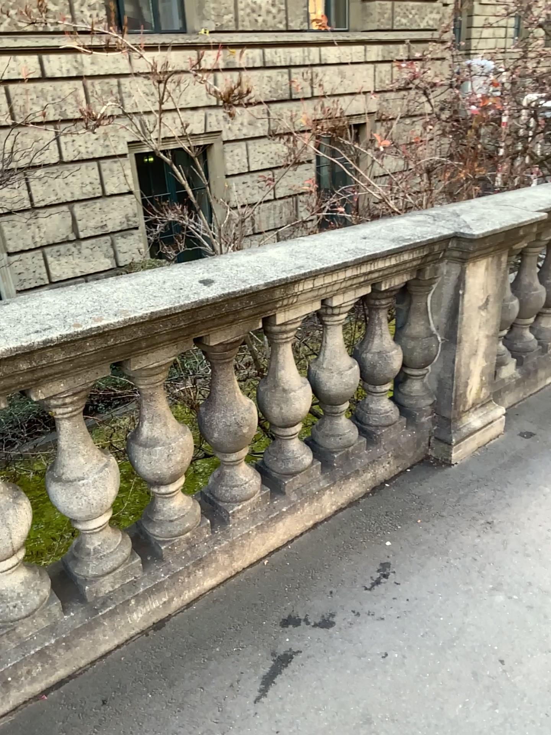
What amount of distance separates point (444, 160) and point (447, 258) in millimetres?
1020

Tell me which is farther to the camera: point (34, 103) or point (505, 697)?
point (34, 103)

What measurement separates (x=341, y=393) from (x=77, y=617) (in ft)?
3.85

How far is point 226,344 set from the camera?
6.14 feet

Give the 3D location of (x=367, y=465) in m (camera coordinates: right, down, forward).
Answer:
(0.38, 0.43, 2.46)

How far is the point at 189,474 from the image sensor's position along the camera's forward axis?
8.27ft

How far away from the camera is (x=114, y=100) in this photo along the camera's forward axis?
216cm

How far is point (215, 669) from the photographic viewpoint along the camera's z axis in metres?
1.76

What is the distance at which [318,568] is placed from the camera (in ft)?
6.93

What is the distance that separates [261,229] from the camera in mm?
2818

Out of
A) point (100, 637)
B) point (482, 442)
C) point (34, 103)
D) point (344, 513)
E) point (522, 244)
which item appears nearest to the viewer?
point (100, 637)

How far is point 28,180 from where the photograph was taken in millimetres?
2070

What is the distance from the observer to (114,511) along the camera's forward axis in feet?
6.03

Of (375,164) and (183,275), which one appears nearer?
(183,275)

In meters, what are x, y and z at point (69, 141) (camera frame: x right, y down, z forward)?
(-0.76, -0.81, 2.23)

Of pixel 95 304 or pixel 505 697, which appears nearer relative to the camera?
pixel 95 304

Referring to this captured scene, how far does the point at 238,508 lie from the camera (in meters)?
2.09

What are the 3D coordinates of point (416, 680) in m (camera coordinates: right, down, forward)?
(0.40, 0.91, 1.71)

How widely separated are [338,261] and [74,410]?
3.01 ft

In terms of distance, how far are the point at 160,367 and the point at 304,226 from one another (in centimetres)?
138

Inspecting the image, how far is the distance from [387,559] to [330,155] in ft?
6.06

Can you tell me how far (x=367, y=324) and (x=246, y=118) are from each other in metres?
1.08

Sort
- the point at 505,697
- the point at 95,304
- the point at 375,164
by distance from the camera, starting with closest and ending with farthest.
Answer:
1. the point at 95,304
2. the point at 505,697
3. the point at 375,164
